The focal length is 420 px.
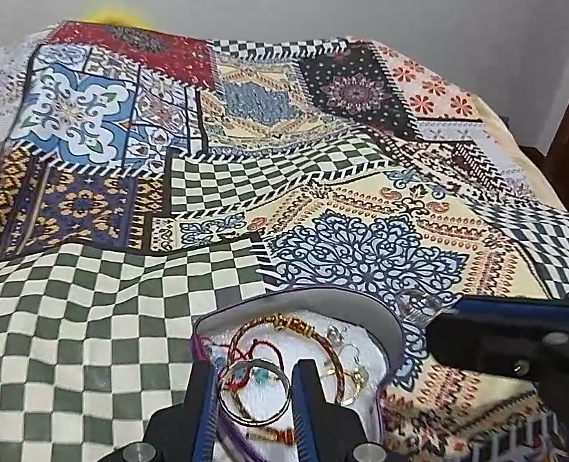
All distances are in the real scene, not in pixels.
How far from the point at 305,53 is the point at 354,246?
52.7 centimetres

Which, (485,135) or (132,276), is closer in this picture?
(132,276)

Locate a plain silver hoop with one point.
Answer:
(255, 393)

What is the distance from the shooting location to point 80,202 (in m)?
0.327

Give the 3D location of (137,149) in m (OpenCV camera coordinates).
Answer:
(-0.144, -0.083, 0.398)

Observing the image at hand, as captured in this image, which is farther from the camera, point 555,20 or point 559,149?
point 559,149

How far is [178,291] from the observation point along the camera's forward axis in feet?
0.777

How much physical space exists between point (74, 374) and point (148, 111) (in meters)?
0.319

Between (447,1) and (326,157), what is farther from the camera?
(447,1)

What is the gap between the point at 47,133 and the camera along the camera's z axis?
34.9 centimetres

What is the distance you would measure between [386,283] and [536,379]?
157 mm

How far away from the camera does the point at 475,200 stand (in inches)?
15.03

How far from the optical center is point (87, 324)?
20.8 cm

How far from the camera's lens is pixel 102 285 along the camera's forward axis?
0.241 meters

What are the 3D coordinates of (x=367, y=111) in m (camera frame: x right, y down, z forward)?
(0.125, -0.181, 0.612)

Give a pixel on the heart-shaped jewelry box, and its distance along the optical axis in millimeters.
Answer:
(365, 317), 209 millimeters

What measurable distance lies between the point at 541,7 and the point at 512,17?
0.643 ft

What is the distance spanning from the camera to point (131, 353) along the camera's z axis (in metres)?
0.200

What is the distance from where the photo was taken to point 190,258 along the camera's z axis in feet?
0.881
